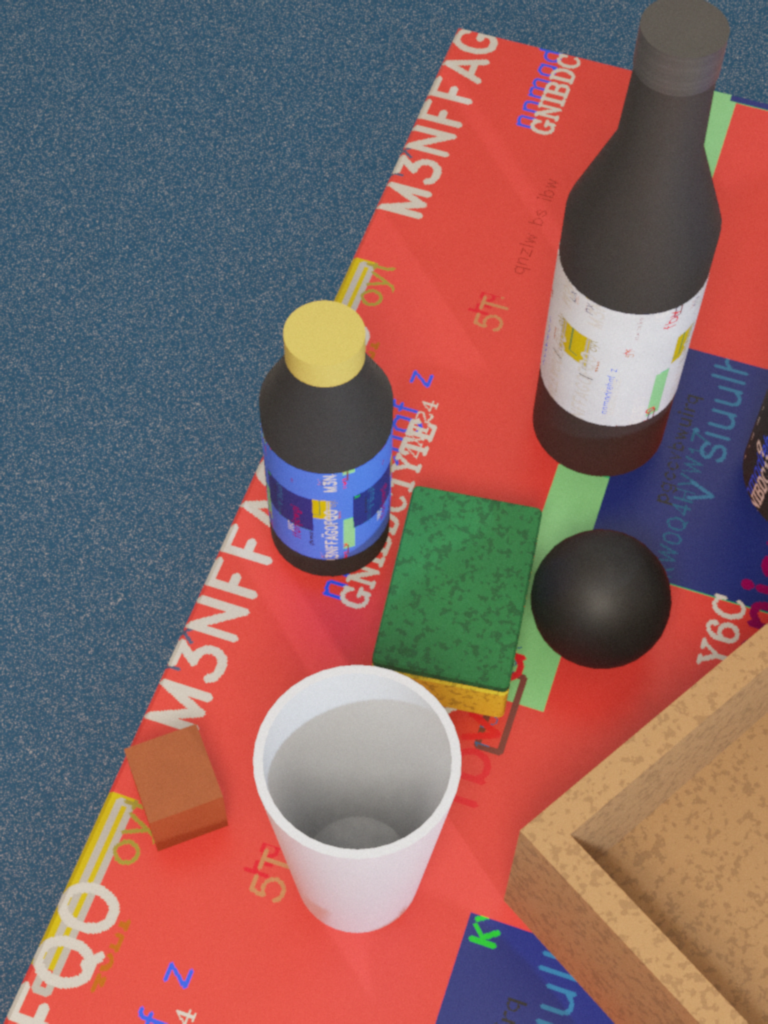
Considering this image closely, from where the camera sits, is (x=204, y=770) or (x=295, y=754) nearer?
(x=295, y=754)

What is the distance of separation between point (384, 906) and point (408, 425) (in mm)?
238

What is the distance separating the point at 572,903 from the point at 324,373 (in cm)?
20.6

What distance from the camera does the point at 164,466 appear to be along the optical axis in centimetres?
155.4

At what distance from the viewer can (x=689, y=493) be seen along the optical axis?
721mm

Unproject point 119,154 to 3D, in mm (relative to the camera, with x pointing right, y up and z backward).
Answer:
(-287, 387, -1764)

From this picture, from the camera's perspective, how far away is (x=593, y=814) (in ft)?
1.846

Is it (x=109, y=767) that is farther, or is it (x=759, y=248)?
(x=109, y=767)

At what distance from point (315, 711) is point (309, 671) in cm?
11.0

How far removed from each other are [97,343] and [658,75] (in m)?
1.148

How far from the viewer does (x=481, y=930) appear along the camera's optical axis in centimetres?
61.7

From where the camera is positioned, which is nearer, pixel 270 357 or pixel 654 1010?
pixel 654 1010

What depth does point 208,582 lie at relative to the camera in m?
0.694

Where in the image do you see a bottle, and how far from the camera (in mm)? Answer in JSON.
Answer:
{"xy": [635, 254], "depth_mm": 602}

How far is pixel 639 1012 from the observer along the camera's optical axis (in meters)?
0.569

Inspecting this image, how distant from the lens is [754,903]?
2.036 feet

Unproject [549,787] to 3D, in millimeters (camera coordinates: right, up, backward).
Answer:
(66, -110, -647)

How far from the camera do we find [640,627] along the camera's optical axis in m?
0.636

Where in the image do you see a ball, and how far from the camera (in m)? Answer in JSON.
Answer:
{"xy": [601, 599], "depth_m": 0.632}
